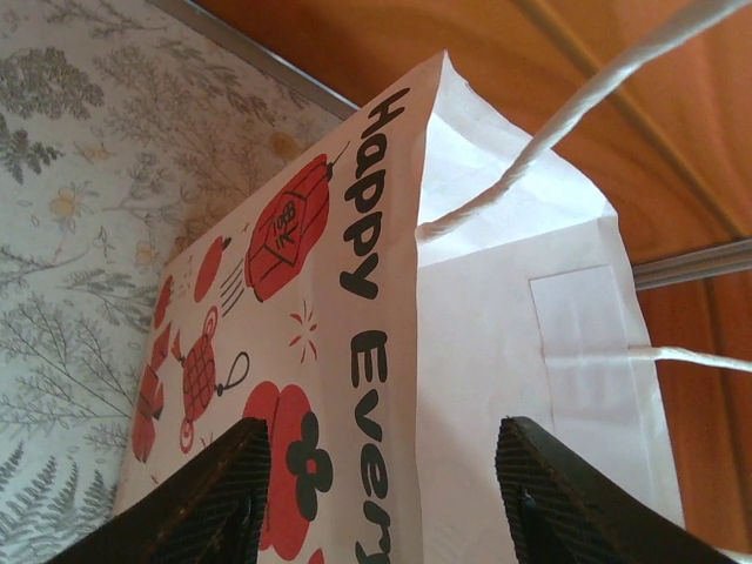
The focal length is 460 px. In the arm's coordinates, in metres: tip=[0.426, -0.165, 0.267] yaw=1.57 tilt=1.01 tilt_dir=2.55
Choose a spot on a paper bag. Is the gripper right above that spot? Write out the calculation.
Paper bag: pixel (290, 322)
Going straight down, the gripper lands at: (110, 435)
Offset right in the image ≈ 0.006 m
Offset up in the image ≈ 0.036 m
Image right, in the arm's axes = (cos(yaw), sin(yaw)) = (cos(1.57), sin(1.57)) = (0.001, 1.000)
Image up, in the arm's axes = (-sin(yaw), cos(yaw)) = (-1.000, 0.001)
Move = offset right × image right + offset up × image up = 0.006 × (0.001, 1.000) + 0.036 × (-1.000, 0.001) = (-0.036, 0.006) m
Target = tip + move = (0.426, -0.165) + (-0.036, 0.006) = (0.390, -0.159) m
Length of the move = √((-0.036)² + 0.006²) = 0.036 m
Lined up (within 0.02 m)? 0.036 ≥ 0.02, so no
